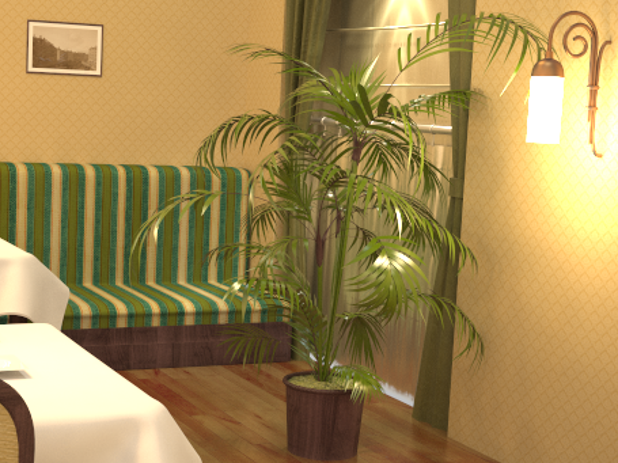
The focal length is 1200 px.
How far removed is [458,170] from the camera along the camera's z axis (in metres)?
5.27

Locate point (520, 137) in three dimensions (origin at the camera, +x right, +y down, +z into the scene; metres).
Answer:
(0.84, -0.37, 4.85)

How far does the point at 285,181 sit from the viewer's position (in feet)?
16.0

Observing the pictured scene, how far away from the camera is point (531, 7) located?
4788mm

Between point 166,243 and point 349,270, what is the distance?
3.75ft

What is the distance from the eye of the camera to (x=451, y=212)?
17.6ft

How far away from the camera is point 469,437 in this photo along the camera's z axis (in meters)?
5.17

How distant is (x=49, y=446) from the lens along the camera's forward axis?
8.02ft

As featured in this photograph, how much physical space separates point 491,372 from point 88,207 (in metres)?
2.69

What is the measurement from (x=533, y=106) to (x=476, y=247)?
3.29 feet

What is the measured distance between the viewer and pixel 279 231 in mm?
6920

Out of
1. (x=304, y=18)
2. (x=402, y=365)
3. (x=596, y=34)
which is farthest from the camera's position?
(x=304, y=18)

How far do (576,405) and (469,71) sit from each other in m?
1.52

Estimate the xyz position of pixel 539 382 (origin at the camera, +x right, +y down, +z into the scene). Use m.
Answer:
(0.90, 0.59, 4.74)

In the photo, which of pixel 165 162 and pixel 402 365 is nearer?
pixel 402 365

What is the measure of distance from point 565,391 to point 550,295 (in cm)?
37

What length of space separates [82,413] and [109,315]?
12.0ft

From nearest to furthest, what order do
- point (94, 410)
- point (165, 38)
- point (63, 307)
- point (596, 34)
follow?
1. point (94, 410)
2. point (596, 34)
3. point (63, 307)
4. point (165, 38)

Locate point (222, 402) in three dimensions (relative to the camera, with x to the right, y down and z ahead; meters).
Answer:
(-0.41, 0.81, 5.68)

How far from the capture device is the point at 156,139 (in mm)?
7017

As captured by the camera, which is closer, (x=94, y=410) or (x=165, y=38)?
(x=94, y=410)

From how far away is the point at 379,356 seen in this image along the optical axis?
618 cm

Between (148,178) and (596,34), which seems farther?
(148,178)
